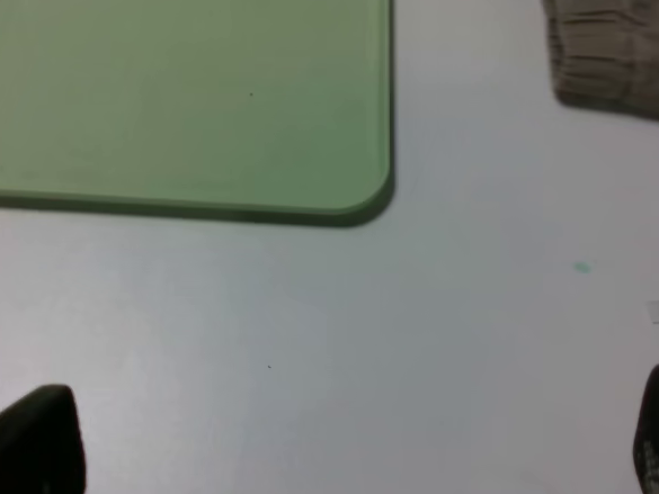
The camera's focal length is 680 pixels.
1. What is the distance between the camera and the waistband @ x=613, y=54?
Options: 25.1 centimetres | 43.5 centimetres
43.5 centimetres
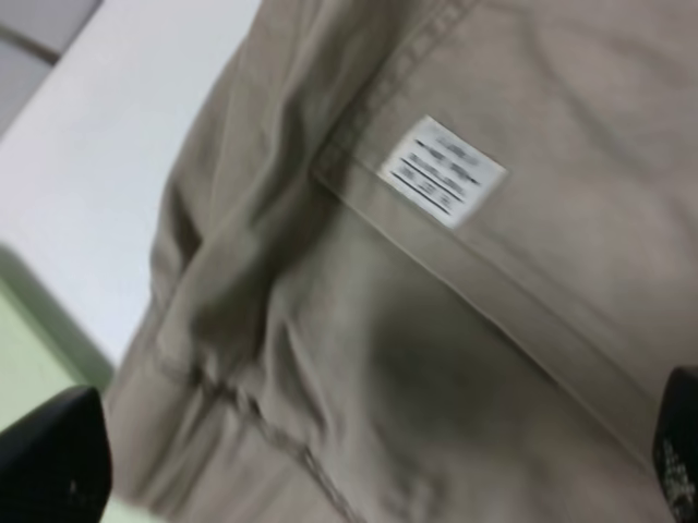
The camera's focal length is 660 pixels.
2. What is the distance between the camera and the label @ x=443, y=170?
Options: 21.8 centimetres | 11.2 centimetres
21.8 centimetres
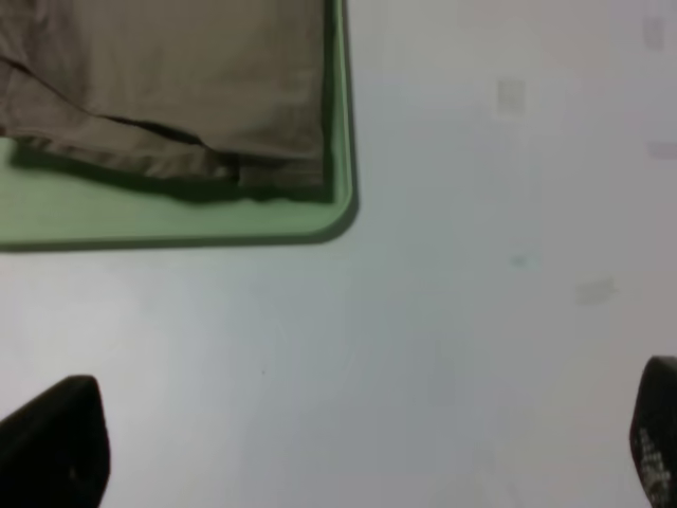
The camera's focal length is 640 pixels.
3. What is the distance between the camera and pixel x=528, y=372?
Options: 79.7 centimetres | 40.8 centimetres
40.8 centimetres
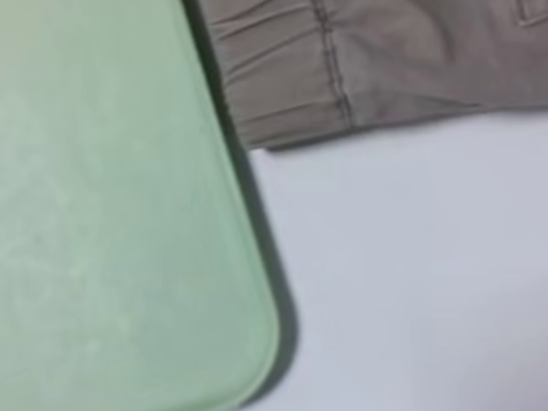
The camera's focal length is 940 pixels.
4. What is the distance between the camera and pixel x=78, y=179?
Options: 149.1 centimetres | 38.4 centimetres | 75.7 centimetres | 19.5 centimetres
38.4 centimetres
